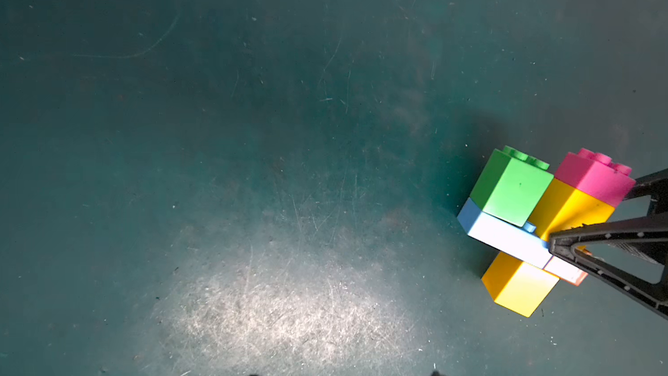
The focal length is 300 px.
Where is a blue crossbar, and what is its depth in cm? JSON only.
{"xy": [502, 236], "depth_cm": 21.4}
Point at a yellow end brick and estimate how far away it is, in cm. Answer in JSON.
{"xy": [518, 287], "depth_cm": 23.0}
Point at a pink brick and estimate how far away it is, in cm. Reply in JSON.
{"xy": [595, 175], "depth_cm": 19.7}
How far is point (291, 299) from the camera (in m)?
0.21
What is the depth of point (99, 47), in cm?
16.1
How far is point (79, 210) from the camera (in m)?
0.17
